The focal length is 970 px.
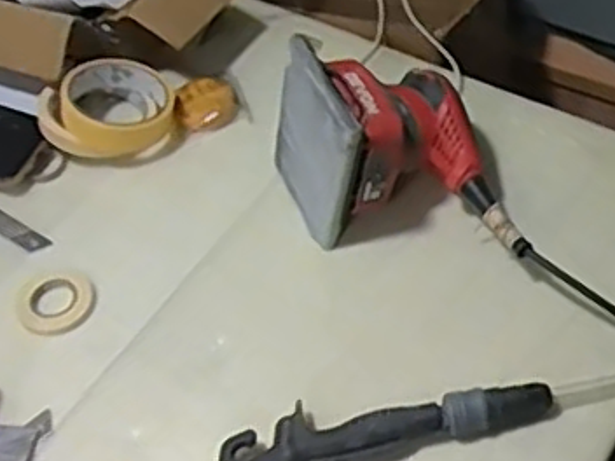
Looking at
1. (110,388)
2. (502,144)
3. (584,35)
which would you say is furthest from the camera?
(584,35)

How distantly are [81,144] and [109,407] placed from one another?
25.5 centimetres

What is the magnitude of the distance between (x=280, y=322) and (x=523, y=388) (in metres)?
0.183

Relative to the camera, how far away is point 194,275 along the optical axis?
748 millimetres

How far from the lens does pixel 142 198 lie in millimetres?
808

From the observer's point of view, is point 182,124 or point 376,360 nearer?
point 376,360

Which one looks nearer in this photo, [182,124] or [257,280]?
[257,280]

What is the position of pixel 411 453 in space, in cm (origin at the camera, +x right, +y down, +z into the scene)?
(6.9, 14.7, 63.0)

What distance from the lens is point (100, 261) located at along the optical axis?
0.766 metres

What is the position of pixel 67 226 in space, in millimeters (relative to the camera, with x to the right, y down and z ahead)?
(-190, -3, 800)

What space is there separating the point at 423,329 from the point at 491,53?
0.444m

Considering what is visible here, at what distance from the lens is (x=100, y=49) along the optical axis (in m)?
0.875

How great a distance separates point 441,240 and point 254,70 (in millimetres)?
273

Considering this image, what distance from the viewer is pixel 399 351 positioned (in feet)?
2.279

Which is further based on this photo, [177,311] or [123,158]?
[123,158]

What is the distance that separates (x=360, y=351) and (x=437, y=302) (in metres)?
0.073

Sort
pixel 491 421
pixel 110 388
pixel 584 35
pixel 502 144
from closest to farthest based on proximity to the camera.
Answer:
pixel 491 421, pixel 110 388, pixel 502 144, pixel 584 35

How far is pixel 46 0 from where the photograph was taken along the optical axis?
0.840m

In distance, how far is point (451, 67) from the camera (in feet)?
2.840

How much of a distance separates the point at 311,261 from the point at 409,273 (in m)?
0.075

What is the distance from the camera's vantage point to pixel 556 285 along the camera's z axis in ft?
2.306

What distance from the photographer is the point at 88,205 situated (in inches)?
32.04

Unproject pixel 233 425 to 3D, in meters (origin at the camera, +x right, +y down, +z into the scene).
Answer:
(-0.050, 0.134, 0.671)
